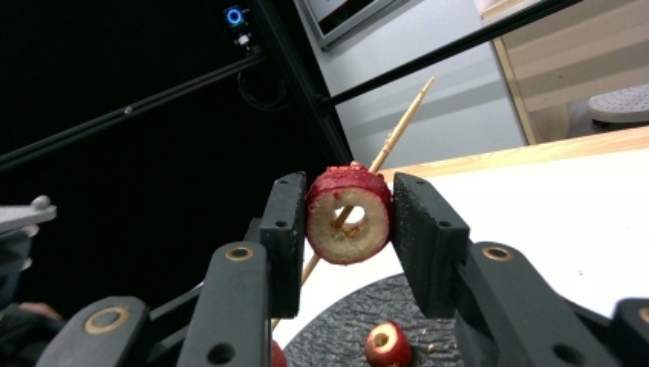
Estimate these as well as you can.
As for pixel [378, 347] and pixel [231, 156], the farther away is pixel [231, 156].
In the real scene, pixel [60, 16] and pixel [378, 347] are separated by 137 cm, point to point.
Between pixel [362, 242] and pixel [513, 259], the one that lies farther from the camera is pixel [362, 242].
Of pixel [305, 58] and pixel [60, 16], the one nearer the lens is pixel [60, 16].
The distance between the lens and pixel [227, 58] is 142 cm.
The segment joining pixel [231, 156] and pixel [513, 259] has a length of 141 cm.
